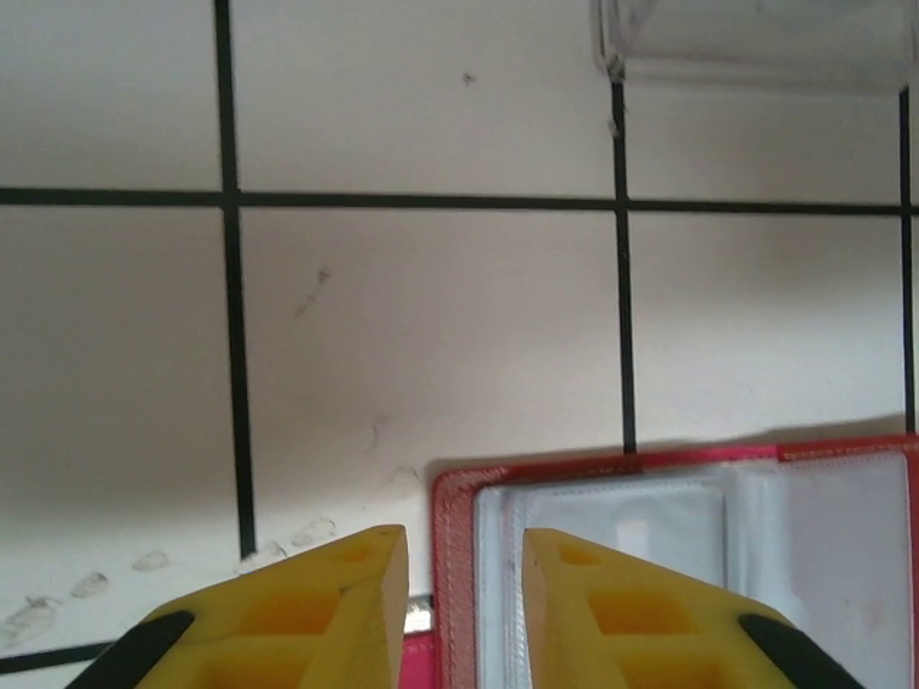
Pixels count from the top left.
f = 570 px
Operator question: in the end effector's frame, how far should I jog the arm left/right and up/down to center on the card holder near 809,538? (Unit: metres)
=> Right: 0.100 m; down: 0.050 m
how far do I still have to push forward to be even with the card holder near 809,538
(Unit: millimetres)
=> 53 mm
